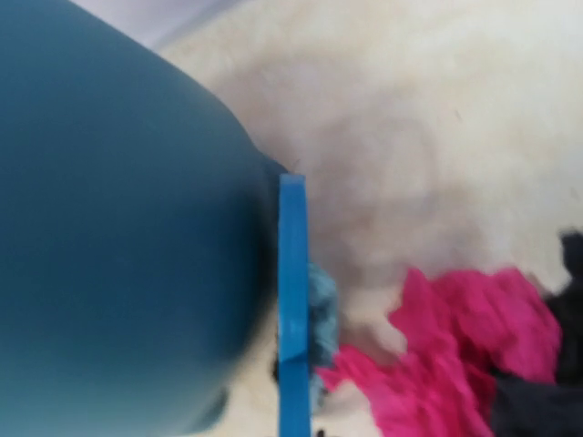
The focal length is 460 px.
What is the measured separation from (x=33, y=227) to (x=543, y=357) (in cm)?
14.3

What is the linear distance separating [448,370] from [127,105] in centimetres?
12.5

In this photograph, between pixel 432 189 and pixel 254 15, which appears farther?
pixel 254 15

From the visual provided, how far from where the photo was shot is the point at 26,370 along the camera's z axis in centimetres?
11.6

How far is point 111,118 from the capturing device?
0.13 m

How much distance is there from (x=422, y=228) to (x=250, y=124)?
0.413ft

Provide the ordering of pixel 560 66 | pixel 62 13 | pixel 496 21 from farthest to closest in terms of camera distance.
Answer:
pixel 496 21 > pixel 560 66 > pixel 62 13

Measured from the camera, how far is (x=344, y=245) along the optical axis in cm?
20.1

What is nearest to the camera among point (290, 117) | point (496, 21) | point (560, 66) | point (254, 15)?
point (560, 66)

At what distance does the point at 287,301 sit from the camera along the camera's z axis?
0.12 m

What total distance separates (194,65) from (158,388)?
0.24 m

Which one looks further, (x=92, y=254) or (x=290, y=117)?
(x=290, y=117)

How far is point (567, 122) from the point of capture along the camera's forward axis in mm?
151

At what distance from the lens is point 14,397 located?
11.6 centimetres

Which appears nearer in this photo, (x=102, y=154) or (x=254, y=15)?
(x=102, y=154)

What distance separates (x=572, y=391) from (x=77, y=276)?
130mm

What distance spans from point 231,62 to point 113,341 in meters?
0.21

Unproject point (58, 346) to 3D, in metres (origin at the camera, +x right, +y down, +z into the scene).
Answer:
(-0.065, 0.036, 0.122)

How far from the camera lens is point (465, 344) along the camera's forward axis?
0.14 m

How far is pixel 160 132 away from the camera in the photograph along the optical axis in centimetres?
14.7

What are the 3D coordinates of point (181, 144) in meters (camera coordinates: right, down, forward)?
(-0.036, -0.025, 0.154)

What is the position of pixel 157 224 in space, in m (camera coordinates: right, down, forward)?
(-0.040, 0.002, 0.141)

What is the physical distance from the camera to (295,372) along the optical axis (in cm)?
11.7
